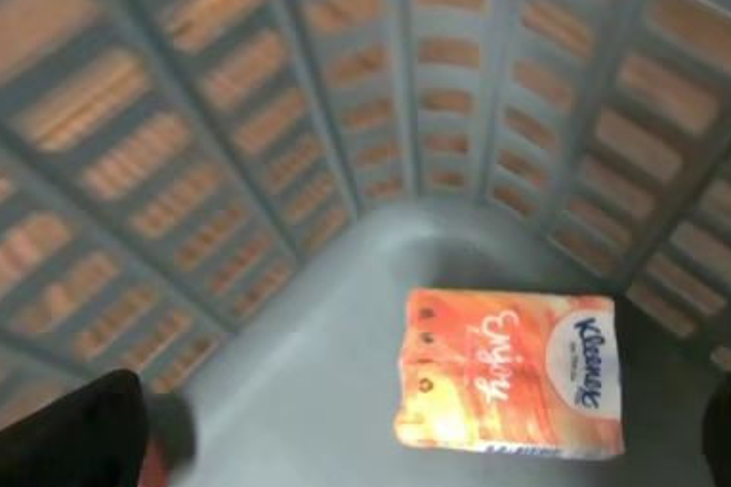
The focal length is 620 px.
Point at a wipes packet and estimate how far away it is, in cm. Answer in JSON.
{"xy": [508, 352], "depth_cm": 21.3}
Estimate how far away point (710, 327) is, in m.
0.208
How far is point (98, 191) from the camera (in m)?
0.143
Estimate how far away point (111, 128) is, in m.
0.136
